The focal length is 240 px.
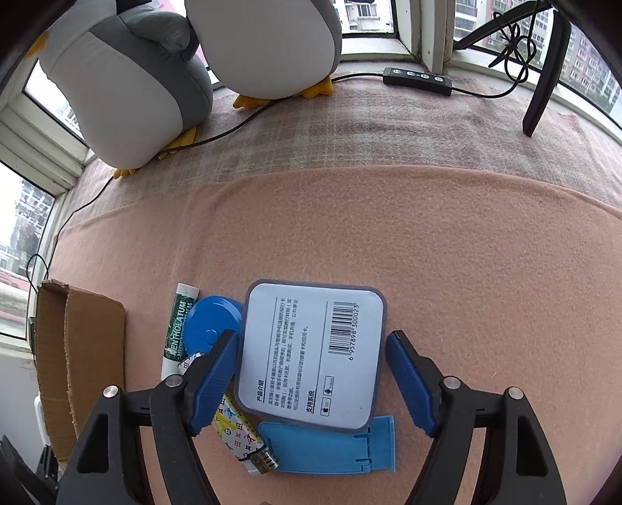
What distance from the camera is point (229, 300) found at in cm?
13.4

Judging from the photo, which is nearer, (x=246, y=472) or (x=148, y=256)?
(x=246, y=472)

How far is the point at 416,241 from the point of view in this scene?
0.430 feet

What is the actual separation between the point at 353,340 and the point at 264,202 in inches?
4.42

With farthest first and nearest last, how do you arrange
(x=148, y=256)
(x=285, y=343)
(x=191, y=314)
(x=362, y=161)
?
(x=148, y=256)
(x=362, y=161)
(x=191, y=314)
(x=285, y=343)

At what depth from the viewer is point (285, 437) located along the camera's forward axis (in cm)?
11.2

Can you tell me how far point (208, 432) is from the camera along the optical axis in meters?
0.126

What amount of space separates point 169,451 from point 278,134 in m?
0.216

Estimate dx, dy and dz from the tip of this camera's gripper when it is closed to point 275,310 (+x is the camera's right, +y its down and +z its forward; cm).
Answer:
(-1.8, -1.8, -2.5)

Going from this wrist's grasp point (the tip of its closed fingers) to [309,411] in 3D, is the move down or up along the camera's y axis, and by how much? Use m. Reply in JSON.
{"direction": "down", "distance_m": 0.025}

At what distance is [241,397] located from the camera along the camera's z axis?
0.095 metres

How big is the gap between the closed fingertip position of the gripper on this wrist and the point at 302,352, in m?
0.030

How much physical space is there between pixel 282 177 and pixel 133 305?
169 mm

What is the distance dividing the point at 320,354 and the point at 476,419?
7.0 centimetres

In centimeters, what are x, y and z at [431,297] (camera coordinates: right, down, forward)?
(6.6, 1.5, 12.1)

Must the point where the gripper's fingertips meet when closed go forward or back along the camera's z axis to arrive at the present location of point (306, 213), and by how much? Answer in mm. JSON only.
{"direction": "forward", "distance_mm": 22}

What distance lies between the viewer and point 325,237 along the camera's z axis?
14.4cm

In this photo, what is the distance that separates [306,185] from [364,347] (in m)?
0.112

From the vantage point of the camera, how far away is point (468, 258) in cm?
12.1

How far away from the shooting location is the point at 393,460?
0.094 m

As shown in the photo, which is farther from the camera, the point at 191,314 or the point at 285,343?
the point at 191,314

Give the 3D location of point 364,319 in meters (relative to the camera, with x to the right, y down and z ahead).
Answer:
(0.022, 0.022, 0.101)

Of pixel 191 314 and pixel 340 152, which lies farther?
pixel 340 152

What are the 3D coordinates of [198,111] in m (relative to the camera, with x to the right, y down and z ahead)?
(-0.118, -0.165, 0.189)

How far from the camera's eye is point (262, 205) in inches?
6.35

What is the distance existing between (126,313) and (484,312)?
27.5 cm

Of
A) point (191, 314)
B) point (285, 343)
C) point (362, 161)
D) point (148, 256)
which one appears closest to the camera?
point (285, 343)
